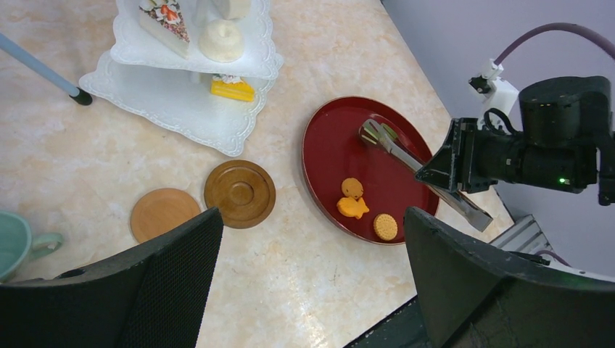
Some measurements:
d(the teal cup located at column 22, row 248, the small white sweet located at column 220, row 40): 0.33 metres.
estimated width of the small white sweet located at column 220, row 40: 0.06 metres.
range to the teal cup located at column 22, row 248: 0.34 metres.
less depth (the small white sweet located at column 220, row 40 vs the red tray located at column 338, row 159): The small white sweet.
